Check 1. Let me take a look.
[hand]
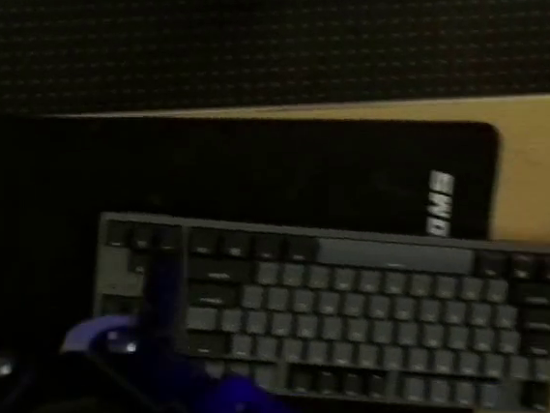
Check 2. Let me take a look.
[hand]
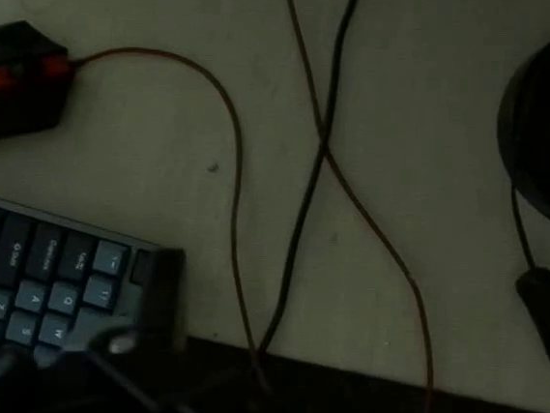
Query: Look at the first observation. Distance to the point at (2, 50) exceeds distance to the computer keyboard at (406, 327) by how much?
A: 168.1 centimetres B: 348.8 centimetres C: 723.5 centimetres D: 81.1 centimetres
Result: D
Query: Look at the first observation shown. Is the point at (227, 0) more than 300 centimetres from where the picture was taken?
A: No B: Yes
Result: A
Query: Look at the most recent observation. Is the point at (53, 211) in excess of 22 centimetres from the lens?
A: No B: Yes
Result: B
